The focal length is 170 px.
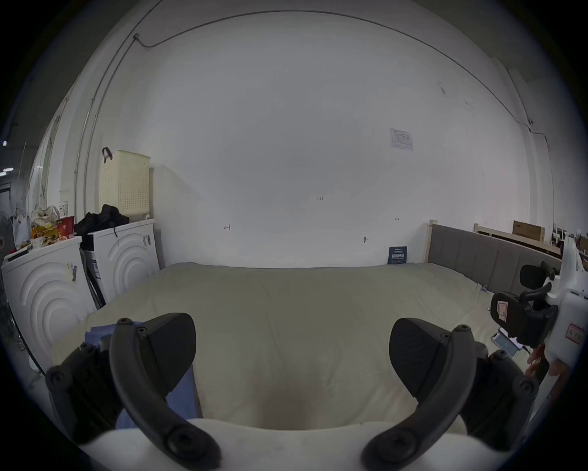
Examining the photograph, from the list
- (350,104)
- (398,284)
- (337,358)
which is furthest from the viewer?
(350,104)

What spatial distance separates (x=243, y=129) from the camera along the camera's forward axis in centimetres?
104.5

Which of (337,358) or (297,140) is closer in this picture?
(337,358)

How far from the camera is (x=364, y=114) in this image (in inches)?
40.36

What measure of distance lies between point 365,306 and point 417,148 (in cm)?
130.1

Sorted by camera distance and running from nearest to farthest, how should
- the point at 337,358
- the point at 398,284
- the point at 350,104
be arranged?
1. the point at 337,358
2. the point at 398,284
3. the point at 350,104

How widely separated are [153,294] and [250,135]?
3.760ft

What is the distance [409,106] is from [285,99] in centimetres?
104.8

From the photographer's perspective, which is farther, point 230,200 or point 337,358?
point 230,200

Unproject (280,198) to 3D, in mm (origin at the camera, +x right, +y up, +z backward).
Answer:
(-93, 254, -1140)

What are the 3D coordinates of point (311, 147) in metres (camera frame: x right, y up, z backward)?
(0.115, 0.603, -1.078)

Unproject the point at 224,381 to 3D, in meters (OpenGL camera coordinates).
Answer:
(-0.176, -0.361, -0.308)

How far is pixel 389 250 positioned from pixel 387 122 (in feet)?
3.30

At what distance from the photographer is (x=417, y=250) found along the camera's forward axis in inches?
47.88

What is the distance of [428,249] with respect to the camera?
1.14 metres

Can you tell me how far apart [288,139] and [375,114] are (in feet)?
2.33

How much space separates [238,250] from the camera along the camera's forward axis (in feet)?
3.94

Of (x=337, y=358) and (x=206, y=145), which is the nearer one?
(x=337, y=358)

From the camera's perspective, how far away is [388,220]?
3.861ft

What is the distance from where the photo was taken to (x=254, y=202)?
1.14 m

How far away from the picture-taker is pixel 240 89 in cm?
97.5

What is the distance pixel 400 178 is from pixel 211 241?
1497 mm

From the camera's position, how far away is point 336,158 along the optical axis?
109.4 cm
